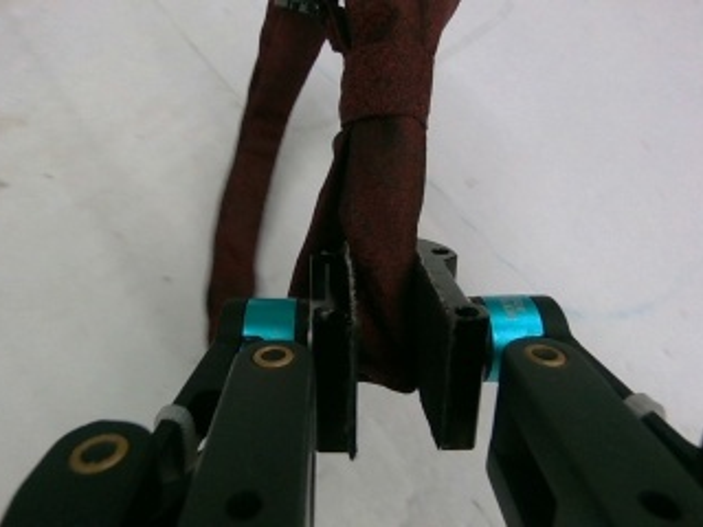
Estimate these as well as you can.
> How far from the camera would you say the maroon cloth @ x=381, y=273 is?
The estimated depth of the maroon cloth @ x=381, y=273 from the camera is 8.7 cm.
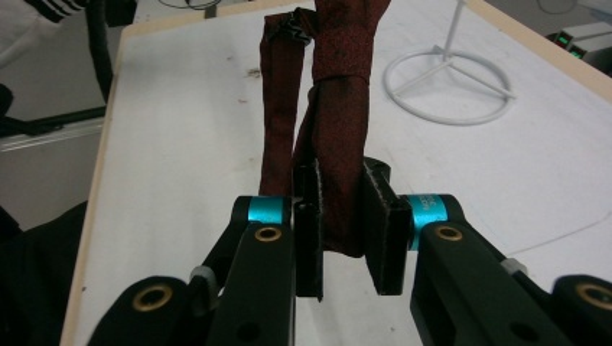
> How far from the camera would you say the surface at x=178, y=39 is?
The estimated depth of the surface at x=178, y=39 from the camera is 46.0 cm.
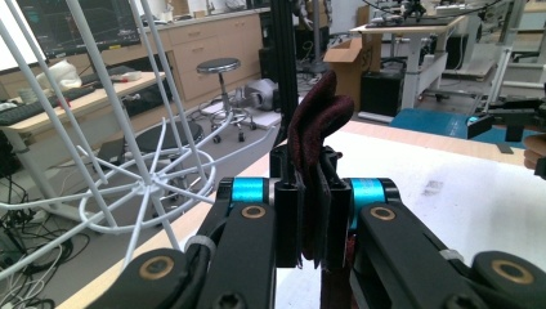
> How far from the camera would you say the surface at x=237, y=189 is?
The estimated depth of the surface at x=237, y=189 from the camera is 8.7 cm.
